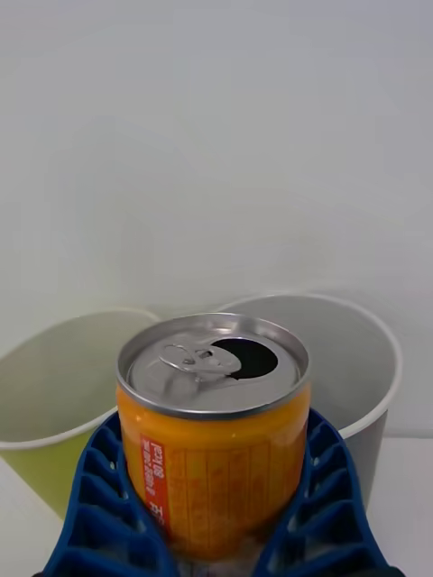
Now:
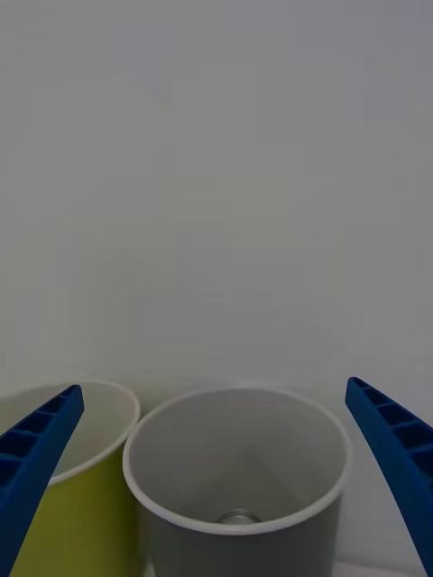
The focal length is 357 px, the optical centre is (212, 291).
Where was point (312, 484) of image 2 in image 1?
[354, 385]
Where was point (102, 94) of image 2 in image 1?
out of view
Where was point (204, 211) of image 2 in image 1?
[209, 104]
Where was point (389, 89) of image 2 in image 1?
out of view
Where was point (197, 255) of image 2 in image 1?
[207, 161]
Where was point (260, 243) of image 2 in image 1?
[281, 136]
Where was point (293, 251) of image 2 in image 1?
[322, 140]
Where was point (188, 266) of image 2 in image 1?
[199, 175]
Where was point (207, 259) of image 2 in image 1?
[220, 164]
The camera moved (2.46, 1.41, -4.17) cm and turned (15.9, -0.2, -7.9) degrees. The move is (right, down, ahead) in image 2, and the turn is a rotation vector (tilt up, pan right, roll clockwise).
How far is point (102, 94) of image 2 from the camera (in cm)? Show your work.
Match in image 1: out of view, so can't triangulate
Depth ≈ 39.6 cm
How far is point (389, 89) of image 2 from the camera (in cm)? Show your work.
Match in image 1: out of view, so can't triangulate
Depth ≈ 32.8 cm
